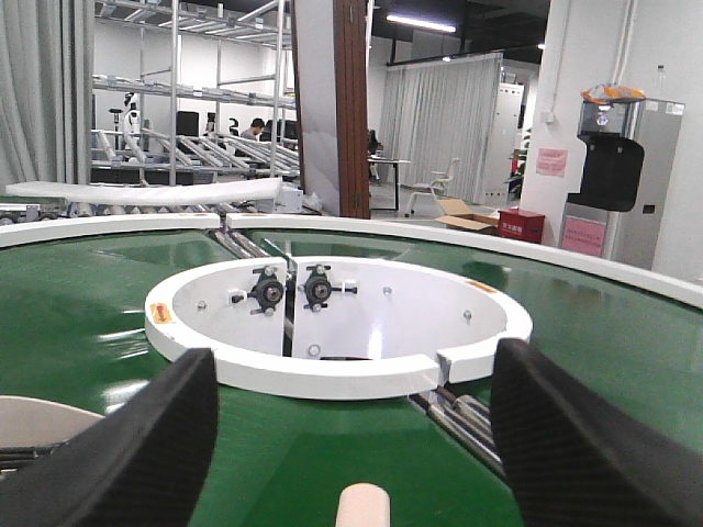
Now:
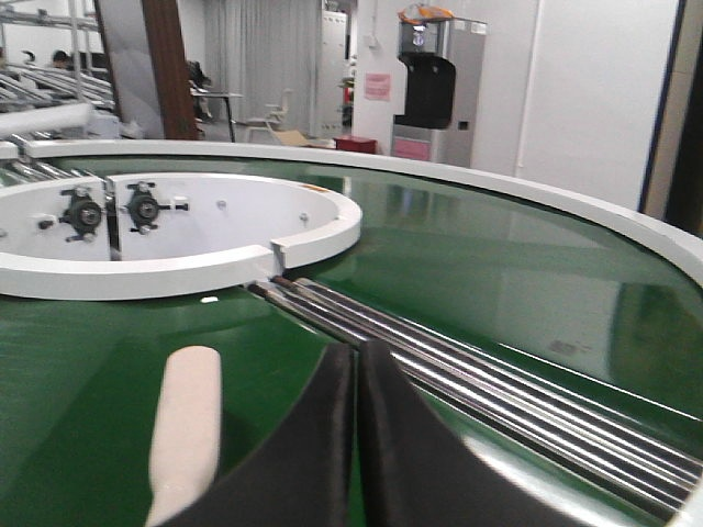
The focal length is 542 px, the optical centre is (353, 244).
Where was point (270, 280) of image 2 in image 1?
[433, 390]
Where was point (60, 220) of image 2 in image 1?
[249, 295]
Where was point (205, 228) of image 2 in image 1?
[370, 312]
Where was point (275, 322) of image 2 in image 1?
[435, 445]
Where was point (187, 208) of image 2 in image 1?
[355, 291]
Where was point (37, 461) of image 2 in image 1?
out of view
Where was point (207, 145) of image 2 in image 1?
[377, 224]
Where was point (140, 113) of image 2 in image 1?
[321, 186]
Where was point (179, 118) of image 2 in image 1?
[355, 194]
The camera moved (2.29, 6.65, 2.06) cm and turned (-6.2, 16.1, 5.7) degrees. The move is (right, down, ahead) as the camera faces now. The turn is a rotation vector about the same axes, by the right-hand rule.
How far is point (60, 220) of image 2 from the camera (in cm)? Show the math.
Same point in image 1: (249, 295)
Lens distortion: small
With the camera's turn undone = (249, 295) rotated by (6.2, -16.1, -5.7) degrees = (82, 257)
Parallax in y = 257 − 220 = 37 px
Pixels from centre = 257 − 244 = 13 px
Depth = (focal length × move down − pixels from centre × move ahead) / parallax = (542 × 6.65 − 13 × 2.06) / 37 = (3604.3 − 26.78) / 37 = 3577.52 / 37 = 96.7 cm
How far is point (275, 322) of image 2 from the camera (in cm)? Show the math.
Same point in image 1: (435, 445)
Lens distortion: small
With the camera's turn undone = (435, 445) rotated by (6.2, -16.1, -5.7) degrees = (298, 378)
Parallax in y = 378 − 322 = 56 px
Pixels from centre = 378 − 244 = 134 px
Depth = (focal length × move down − pixels from centre × move ahead) / parallax = (542 × 6.65 − 134 × 2.06) / 56 = (3604.3 − 276.04) / 56 = 3328.26 / 56 = 59.4 cm
